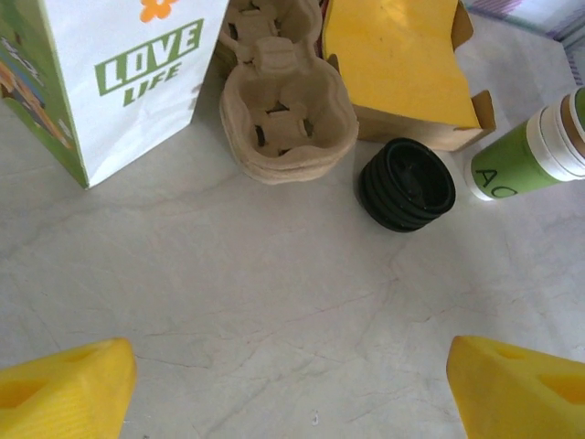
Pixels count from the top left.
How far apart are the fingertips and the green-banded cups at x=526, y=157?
Approximately 15.6 inches.
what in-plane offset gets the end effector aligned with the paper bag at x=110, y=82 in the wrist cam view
Move 3.9 inches to the left and 2.1 inches up to align with the paper bag at x=110, y=82.
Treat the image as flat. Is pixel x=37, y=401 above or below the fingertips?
Pixel x=37, y=401 appears below the fingertips in the image.
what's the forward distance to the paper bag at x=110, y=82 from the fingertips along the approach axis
5.6 inches more.
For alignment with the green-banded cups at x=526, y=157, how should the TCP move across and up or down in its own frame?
The sideways and vertical offset from the gripper's axis to the green-banded cups at x=526, y=157 is 10.1 inches to the right and 1.3 inches down.
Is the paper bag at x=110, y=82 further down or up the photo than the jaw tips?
In the photo, the paper bag at x=110, y=82 appears further up.
